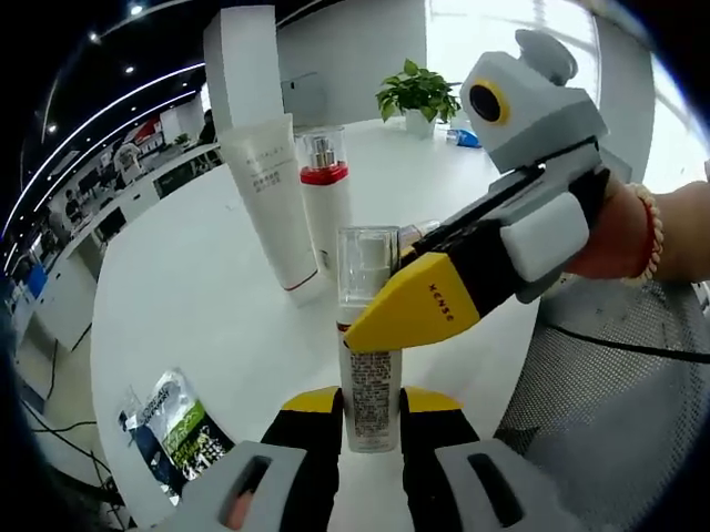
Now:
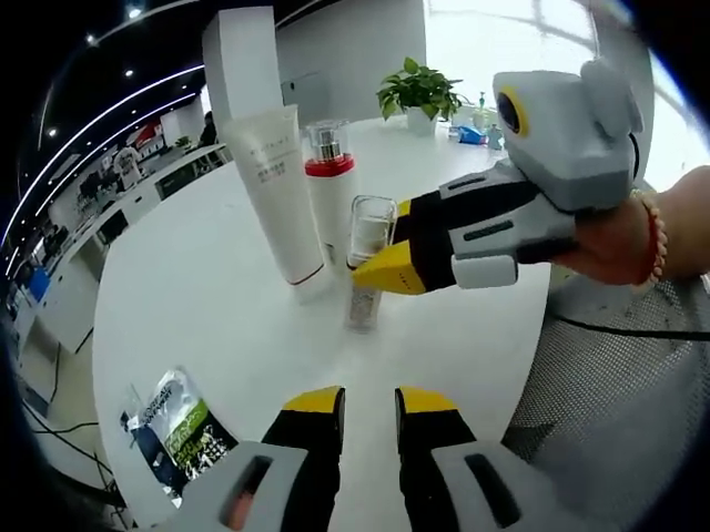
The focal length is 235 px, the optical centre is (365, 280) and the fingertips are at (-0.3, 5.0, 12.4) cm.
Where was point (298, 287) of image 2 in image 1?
[293, 293]
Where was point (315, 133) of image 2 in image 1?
[310, 141]
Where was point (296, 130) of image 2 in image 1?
[291, 139]
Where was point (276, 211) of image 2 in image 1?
[271, 219]
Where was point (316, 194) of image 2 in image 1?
[311, 202]
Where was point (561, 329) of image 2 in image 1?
[554, 337]
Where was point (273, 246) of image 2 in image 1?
[268, 253]
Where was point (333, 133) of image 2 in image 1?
[328, 141]
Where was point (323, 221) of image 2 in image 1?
[317, 228]
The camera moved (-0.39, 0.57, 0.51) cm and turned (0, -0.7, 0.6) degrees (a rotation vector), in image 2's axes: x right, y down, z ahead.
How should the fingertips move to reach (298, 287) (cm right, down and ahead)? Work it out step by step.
In image 1: (293, 293)
Lens distortion: small
Without the rotation = (293, 293) rotated by (0, 0.7, -0.6) degrees = (296, 294)
Parallax in y = 294 - 287 = 7 px, too small to triangulate
Estimated depth ≈ 22.5 cm
Right of the camera ≈ -6.6 cm
Down from the camera ≈ 0.7 cm
From the fingertips = (right, down, depth) - fingertips = (-6.6, 0.7, 22.5) - (-0.3, 5.0, 12.4) = (-6.3, -4.3, 10.1) cm
Would closing now pinch that exact spot? no
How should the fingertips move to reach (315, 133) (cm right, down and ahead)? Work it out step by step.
In image 1: (310, 141)
Lens distortion: too large to triangulate
Estimated depth ≈ 16.8 cm
Right of the camera ≈ -4.3 cm
Down from the camera ≈ -12.5 cm
From the fingertips = (right, down, depth) - fingertips = (-4.3, -12.5, 16.8) - (-0.3, 5.0, 12.4) = (-4.0, -17.5, 4.4) cm
Would closing now pinch that exact spot? no
